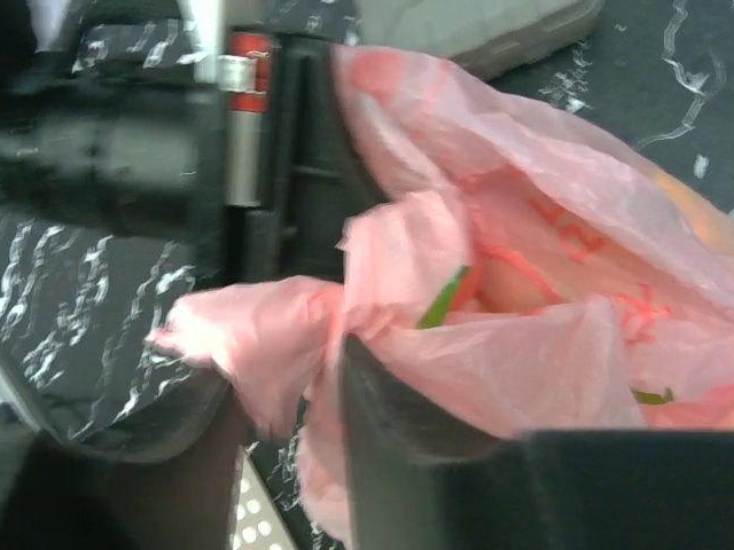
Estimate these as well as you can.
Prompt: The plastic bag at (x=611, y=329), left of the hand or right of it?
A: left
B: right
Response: B: right

